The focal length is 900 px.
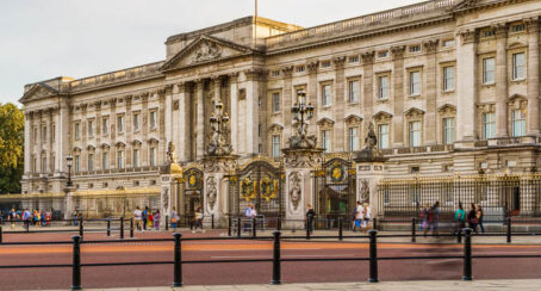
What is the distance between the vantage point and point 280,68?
77.9 meters

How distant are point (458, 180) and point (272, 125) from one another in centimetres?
4316

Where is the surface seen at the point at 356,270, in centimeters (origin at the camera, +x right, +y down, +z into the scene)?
(178, 258, 1887)

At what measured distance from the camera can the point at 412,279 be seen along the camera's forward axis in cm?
1625

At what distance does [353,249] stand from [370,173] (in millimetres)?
9975

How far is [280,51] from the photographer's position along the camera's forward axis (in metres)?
77.3

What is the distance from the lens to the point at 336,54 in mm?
73100

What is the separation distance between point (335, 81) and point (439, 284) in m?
59.2

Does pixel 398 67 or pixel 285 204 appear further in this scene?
pixel 398 67

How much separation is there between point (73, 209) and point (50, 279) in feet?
138

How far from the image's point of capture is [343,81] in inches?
2868

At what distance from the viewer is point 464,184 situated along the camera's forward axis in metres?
36.1

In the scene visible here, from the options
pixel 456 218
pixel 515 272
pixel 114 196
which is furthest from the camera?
pixel 114 196

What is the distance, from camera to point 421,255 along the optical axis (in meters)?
20.5

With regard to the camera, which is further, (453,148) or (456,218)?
(453,148)

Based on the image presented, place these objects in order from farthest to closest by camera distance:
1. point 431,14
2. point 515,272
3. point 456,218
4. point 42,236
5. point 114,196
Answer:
point 431,14, point 114,196, point 42,236, point 456,218, point 515,272

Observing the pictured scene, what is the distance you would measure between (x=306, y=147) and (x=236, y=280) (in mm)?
20898

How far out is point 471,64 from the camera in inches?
2434

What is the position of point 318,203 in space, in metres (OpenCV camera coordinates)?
(2.01, 2.42, 37.87)

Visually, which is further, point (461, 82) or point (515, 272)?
point (461, 82)

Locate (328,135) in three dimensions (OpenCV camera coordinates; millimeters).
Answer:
(4732, -844, 74127)

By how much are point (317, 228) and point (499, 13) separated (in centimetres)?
2913

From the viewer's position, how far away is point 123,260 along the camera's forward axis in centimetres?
2224
